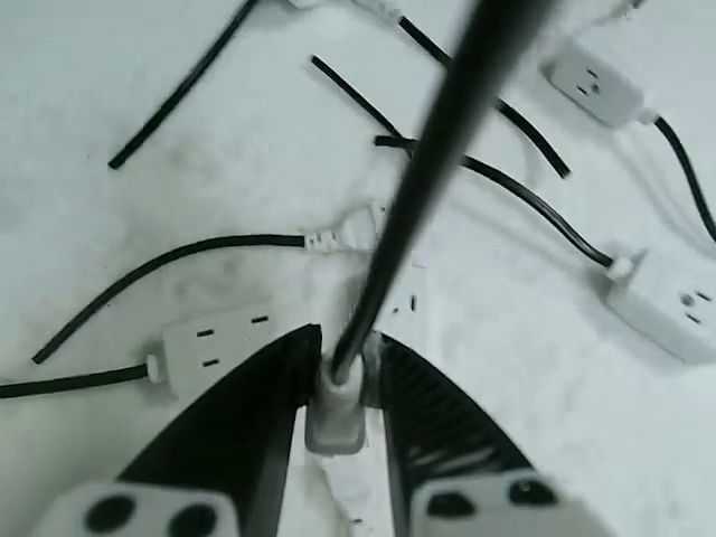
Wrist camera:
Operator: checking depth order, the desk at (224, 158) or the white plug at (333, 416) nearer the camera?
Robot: The white plug.
